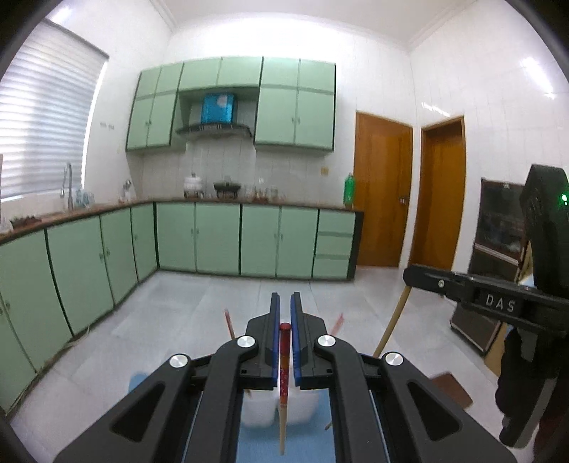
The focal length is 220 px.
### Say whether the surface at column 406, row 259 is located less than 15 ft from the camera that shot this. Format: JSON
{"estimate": true}

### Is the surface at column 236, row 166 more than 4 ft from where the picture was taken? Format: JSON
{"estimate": true}

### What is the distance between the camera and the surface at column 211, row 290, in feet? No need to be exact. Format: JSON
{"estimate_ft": 6}

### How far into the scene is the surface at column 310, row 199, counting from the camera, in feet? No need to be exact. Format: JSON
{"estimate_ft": 8}

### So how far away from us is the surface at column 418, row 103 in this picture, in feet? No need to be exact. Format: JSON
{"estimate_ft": 7}

